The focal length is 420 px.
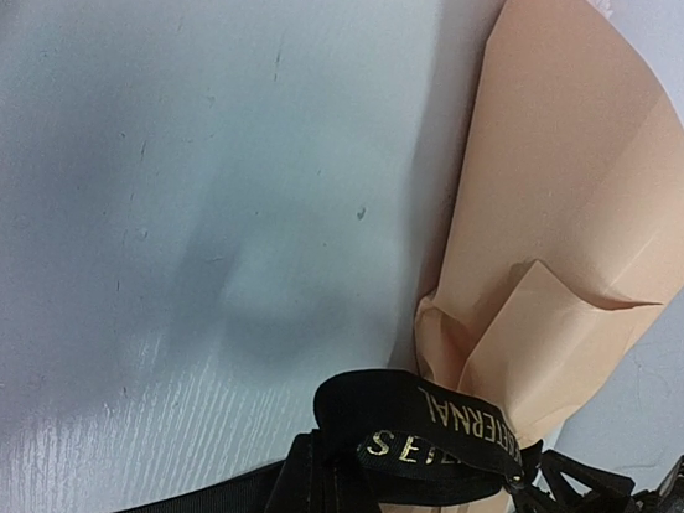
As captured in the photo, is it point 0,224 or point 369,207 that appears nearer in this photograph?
point 0,224

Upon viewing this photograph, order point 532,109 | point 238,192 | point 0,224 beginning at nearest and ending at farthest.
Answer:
point 0,224
point 238,192
point 532,109

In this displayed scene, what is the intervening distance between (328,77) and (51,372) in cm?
11.7

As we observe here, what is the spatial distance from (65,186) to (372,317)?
0.122m

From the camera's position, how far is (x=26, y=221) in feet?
0.242

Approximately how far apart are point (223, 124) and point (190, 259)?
3.7cm

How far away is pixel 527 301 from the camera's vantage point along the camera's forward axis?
5.53 inches

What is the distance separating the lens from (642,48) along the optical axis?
466 mm

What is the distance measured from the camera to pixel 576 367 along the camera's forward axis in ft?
0.459

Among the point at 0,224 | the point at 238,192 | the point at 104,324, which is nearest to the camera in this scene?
the point at 0,224

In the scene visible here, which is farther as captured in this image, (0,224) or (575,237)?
(575,237)

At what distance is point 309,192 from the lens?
0.429 feet

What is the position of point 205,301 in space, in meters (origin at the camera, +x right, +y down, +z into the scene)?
(-0.038, 0.013, 0.112)

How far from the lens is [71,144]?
77mm

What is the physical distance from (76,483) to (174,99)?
109 millimetres

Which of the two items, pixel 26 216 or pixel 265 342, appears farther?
pixel 265 342

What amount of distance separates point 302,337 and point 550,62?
0.140 meters

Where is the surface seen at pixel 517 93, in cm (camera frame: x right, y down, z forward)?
(7.1, -6.4, 15.1)

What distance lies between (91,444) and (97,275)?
48mm

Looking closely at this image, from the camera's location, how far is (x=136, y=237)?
9.4 centimetres

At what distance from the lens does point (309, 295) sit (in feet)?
0.461

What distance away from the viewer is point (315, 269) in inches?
5.50

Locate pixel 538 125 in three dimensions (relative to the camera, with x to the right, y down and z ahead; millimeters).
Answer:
(75, -48, 143)
